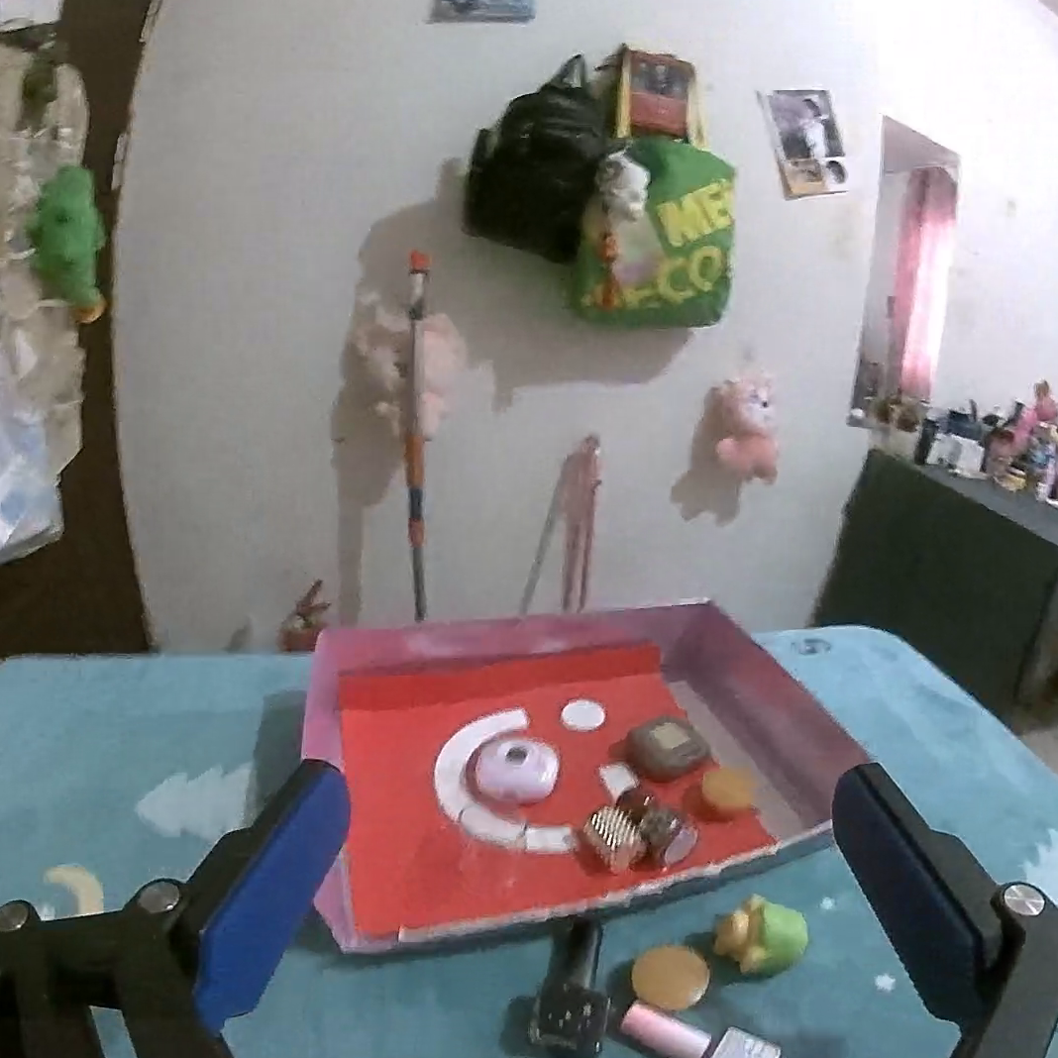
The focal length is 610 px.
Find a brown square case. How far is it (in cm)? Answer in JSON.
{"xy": [665, 749], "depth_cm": 39.9}
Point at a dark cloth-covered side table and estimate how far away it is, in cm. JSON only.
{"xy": [990, 569], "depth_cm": 109.4}
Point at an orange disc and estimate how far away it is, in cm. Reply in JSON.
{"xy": [727, 792], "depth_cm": 36.8}
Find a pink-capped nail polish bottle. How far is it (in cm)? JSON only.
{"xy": [702, 1049], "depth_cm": 21.4}
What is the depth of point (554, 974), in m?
0.261
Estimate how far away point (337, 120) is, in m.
0.845
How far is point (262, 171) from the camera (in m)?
0.852
